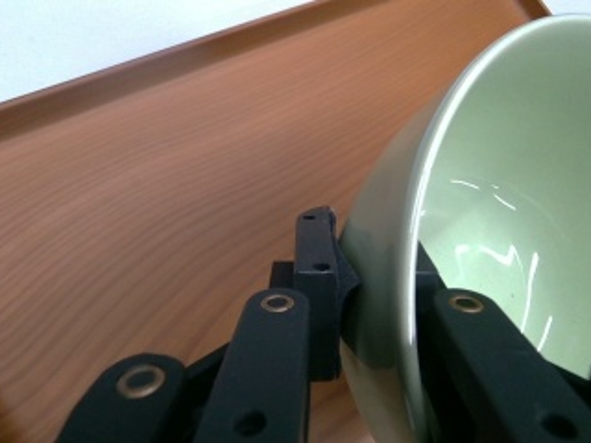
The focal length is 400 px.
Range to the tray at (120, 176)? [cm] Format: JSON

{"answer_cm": 16.1}

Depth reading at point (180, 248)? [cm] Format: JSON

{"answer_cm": 16.0}

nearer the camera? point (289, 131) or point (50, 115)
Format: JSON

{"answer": "point (50, 115)"}

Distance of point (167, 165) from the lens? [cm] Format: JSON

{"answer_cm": 16.8}

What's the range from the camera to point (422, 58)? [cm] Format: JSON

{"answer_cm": 23.9}

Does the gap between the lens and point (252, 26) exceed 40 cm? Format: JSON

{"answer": false}

